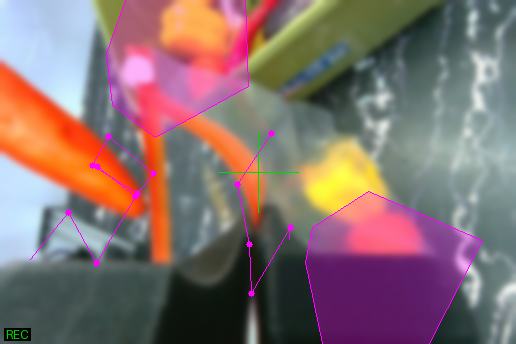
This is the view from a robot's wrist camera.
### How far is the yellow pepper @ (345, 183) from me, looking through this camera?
The distance between the lens and the yellow pepper @ (345, 183) is 32.5 cm.

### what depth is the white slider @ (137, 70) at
The distance from the camera to the white slider @ (137, 70) is 16.7 cm.

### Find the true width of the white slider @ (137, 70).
Width-wise, the white slider @ (137, 70) comes in at 1.6 cm.

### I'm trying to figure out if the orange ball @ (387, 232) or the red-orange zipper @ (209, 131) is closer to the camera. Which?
Depth-wise, of the orange ball @ (387, 232) and the red-orange zipper @ (209, 131), the nearer is the red-orange zipper.

